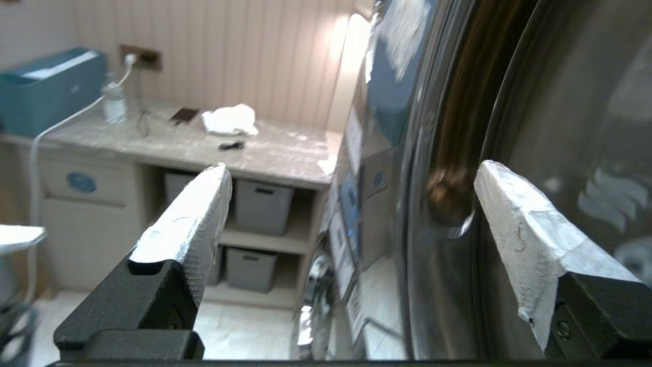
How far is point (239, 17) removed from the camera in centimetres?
138.5

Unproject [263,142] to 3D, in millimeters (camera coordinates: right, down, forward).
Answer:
(-272, -185, 1443)

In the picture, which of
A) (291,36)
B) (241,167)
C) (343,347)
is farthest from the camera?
(291,36)

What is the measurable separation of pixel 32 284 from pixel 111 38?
110.8 centimetres

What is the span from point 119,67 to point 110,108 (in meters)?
0.313

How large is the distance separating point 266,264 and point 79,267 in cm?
82.2

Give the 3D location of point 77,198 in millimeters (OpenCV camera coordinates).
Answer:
(-966, 50, 1277)

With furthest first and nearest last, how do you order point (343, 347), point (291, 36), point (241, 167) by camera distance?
point (291, 36)
point (241, 167)
point (343, 347)

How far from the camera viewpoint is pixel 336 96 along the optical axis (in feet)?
5.369

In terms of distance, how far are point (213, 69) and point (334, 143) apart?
645 mm

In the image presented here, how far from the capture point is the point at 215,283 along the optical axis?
170.6cm

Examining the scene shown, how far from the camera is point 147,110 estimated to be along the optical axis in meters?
1.421

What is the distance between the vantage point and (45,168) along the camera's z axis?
119.1 cm

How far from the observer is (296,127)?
1648 mm

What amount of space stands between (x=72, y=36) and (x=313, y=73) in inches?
39.34

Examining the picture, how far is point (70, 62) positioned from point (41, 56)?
0.083m

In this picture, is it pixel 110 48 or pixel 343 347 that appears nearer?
pixel 343 347

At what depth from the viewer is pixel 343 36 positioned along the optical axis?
58.26 inches

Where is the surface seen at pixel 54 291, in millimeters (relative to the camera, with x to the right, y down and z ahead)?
(-1251, 490, 1513)

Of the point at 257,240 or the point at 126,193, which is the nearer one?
the point at 126,193

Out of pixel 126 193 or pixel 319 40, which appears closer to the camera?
pixel 126 193

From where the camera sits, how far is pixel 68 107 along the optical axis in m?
1.216

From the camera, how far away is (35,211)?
1.277 metres
